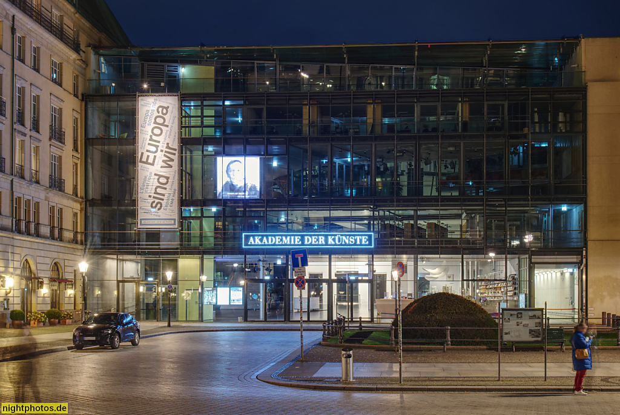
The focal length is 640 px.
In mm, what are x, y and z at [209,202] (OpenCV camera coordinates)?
(-7177, -388, 45281)

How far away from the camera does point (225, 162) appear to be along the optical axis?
1786 inches

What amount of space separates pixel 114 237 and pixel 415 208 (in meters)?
21.8

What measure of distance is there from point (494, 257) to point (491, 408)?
105ft

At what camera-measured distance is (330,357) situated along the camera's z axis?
21891 millimetres

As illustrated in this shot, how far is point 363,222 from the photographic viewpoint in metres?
44.6

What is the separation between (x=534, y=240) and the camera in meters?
43.8

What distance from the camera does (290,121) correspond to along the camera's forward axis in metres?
45.6

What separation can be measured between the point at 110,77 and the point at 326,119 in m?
17.3

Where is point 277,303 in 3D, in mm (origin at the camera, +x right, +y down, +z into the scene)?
(-2325, 6740, 44812)

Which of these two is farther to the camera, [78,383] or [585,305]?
[585,305]

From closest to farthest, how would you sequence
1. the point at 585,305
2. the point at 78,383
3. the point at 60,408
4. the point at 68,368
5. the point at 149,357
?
the point at 60,408 → the point at 78,383 → the point at 68,368 → the point at 149,357 → the point at 585,305

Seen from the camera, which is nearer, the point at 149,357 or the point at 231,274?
the point at 149,357

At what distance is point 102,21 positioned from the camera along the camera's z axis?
204ft

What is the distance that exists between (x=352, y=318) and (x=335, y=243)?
34.9 feet

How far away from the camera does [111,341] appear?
84.2ft

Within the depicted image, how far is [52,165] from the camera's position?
143 ft

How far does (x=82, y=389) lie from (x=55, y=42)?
34651 mm

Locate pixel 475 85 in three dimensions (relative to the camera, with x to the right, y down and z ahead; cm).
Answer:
(1205, -890, 4628)

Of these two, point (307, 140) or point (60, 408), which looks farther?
point (307, 140)

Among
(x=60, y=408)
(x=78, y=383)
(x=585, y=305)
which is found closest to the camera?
(x=60, y=408)

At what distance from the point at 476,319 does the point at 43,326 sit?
91.1 ft

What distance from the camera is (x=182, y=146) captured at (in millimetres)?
45969
